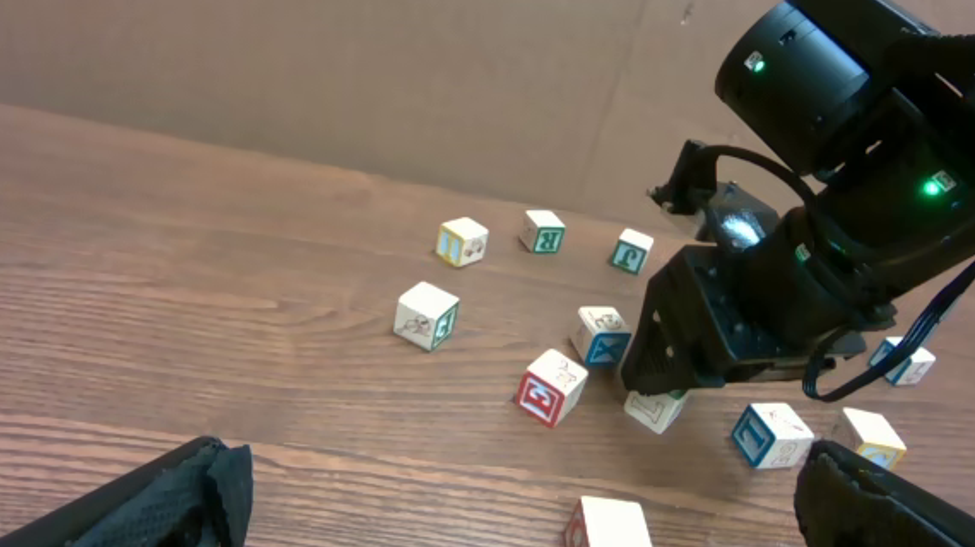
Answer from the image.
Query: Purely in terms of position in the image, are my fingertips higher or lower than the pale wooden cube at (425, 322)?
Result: lower
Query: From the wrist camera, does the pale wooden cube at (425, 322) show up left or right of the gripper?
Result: left
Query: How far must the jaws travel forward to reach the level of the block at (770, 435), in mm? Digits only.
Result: 191
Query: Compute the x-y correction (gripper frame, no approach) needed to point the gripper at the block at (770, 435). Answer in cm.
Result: right 16, down 16
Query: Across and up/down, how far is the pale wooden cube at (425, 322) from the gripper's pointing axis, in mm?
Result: left 51, down 114
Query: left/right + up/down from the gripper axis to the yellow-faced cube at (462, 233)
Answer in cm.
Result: left 3, down 10
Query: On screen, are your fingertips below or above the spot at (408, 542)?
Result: above
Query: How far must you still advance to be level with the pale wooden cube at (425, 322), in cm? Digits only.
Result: 24
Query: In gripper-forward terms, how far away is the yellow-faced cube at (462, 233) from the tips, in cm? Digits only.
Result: 36
